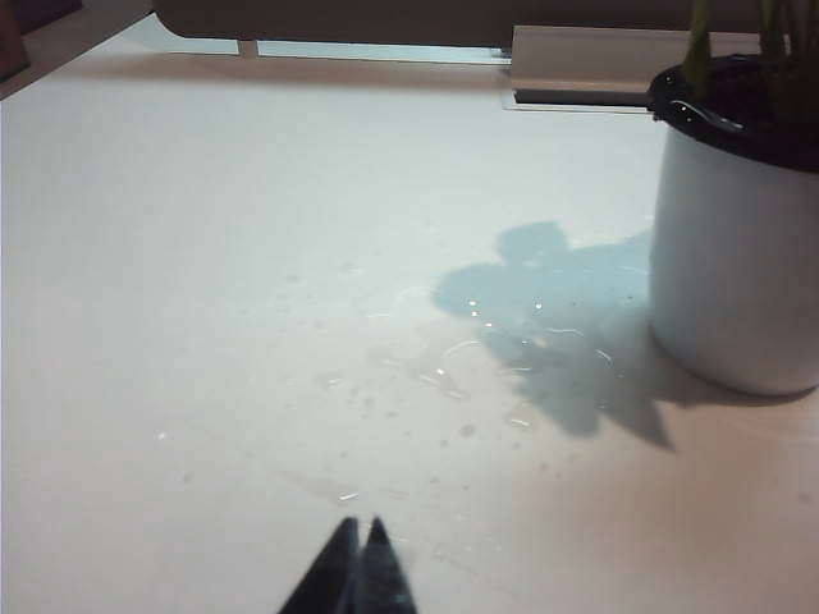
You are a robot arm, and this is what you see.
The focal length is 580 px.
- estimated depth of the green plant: 8.6 inches
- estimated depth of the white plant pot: 9.5 inches
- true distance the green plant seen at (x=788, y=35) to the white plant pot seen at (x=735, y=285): 3.8 inches
